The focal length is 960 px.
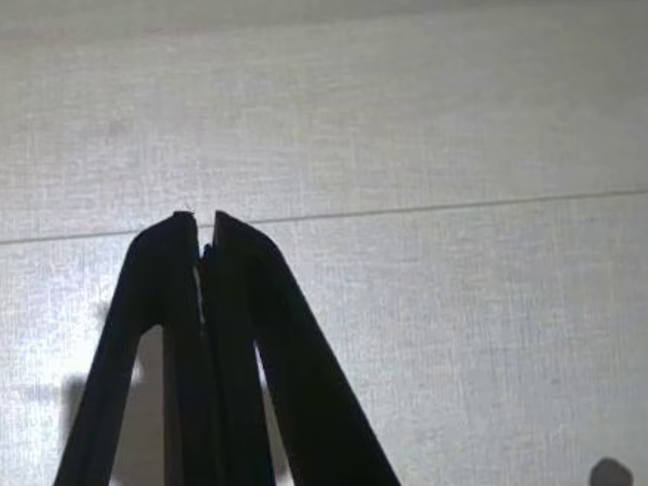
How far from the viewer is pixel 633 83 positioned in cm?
67.5

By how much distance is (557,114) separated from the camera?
2.175 ft

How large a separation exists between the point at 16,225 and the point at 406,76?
10.57 inches

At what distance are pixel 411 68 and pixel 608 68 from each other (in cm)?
12.6

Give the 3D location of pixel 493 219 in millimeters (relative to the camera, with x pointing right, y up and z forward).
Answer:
(103, 14, 647)

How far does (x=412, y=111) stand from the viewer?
0.646 meters

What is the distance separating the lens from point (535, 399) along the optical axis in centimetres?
63.6

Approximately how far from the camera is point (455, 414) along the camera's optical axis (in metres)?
0.626

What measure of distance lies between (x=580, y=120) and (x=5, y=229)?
37.5 cm

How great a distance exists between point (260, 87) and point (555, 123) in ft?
0.622

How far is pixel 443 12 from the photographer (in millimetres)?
658

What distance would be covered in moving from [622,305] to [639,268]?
0.086ft

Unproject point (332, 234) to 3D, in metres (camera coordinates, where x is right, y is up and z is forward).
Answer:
(0.003, 0.005, 0.627)

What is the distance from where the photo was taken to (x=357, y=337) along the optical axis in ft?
2.042

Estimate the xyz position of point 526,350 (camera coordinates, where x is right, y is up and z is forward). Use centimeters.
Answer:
(12.2, -6.8, 63.9)

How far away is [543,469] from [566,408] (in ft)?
0.132

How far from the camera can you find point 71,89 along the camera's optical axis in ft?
1.995

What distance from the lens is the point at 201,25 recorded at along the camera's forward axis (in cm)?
62.9
